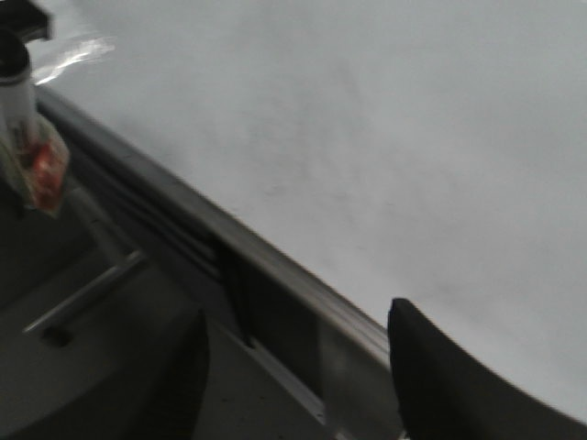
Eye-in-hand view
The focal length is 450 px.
Is the spot at pixel (156, 296) out past 100 inches from the camera?
No.
Tell me which of the spot at pixel (5, 367) and the spot at pixel (510, 245) is more distant from the lens.
The spot at pixel (5, 367).
I'm trying to tell which is farther from the camera, the spot at pixel (559, 245) or the spot at pixel (399, 69).
The spot at pixel (399, 69).
Which is the more distant of the spot at pixel (512, 92) and the spot at pixel (233, 71)?
The spot at pixel (233, 71).
Work out how far the spot at pixel (510, 245) is from the spot at pixel (512, 92).
3.1 inches.
